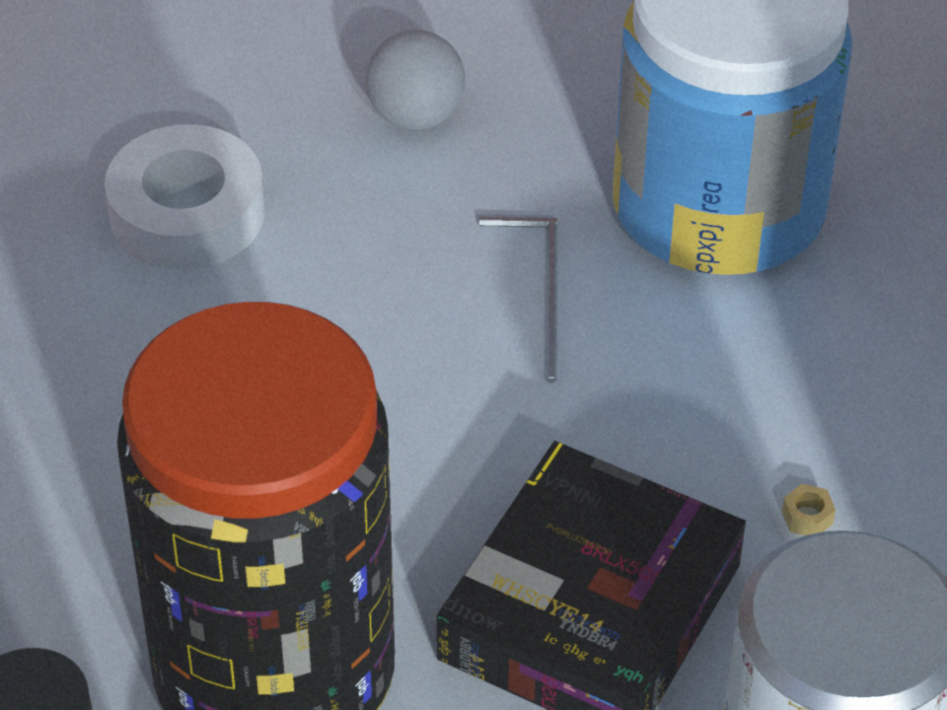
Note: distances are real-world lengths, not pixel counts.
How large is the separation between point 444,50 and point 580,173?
7.2cm

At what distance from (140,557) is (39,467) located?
149 millimetres

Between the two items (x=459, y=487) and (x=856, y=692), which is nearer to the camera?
(x=856, y=692)

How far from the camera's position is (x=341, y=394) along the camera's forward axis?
776mm

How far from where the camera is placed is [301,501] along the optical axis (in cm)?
76.3

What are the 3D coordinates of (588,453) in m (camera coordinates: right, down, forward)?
(0.042, 0.035, 0.950)

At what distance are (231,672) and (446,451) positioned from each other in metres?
0.161

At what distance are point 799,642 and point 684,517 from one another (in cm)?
15.2

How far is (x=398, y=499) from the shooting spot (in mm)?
935

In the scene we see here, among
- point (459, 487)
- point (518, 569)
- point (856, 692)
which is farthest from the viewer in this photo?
point (459, 487)

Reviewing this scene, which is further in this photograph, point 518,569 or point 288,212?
point 288,212

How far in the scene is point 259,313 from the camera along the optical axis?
0.798 metres

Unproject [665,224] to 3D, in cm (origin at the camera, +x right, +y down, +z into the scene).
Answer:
(7.2, -4.9, 99.0)

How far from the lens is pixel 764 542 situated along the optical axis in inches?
36.37

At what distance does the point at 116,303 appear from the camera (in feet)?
3.269

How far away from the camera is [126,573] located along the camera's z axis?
91.3cm

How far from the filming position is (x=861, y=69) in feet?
3.556
